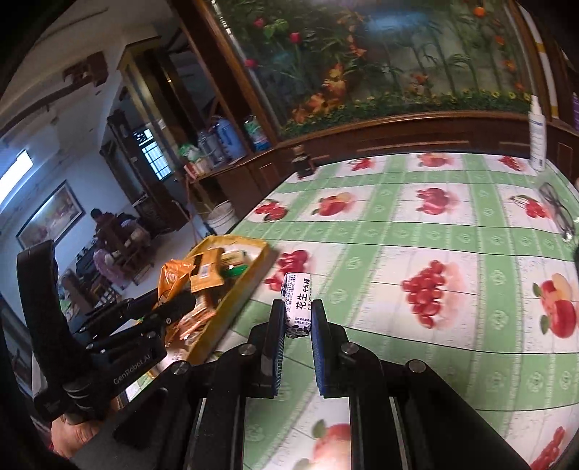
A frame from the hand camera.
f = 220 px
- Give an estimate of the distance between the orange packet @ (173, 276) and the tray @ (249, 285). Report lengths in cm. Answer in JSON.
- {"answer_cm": 16.7}
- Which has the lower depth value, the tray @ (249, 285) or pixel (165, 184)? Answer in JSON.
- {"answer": "tray @ (249, 285)"}
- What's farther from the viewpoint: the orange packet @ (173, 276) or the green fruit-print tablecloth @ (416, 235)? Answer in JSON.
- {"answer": "green fruit-print tablecloth"}
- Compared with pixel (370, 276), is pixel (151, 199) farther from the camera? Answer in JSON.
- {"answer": true}
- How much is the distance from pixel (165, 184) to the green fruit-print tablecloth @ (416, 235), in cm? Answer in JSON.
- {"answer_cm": 463.0}
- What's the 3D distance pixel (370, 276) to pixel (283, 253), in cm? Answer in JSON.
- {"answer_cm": 17.0}
